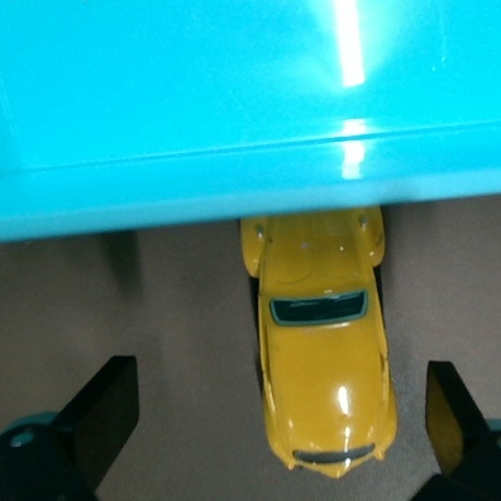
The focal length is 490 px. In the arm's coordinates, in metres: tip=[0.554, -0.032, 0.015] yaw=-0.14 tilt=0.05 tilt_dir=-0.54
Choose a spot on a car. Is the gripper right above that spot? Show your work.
Car: at (323, 373)
Where the gripper would land: (283, 388)
Error right in the image ≈ 0.014 m
Error up in the image ≈ 0.011 m
Image right, in the arm's axes = (cos(yaw), sin(yaw)) = (cos(-0.14), sin(-0.14)) = (0.990, -0.140)
Image up, in the arm's axes = (-sin(yaw), cos(yaw)) = (0.140, 0.990)
Move = error right × image right + error up × image up = 0.014 × (0.990, -0.140) + 0.011 × (0.140, 0.990) = (0.015, 0.009) m
Goal = tip + move = (0.554, -0.032) + (0.015, 0.009) = (0.569, -0.023) m
Distance to move = √(0.015² + 0.009²) = 0.017 m
Lined up (within 0.02 m)? 0.017 < 0.02, so yes
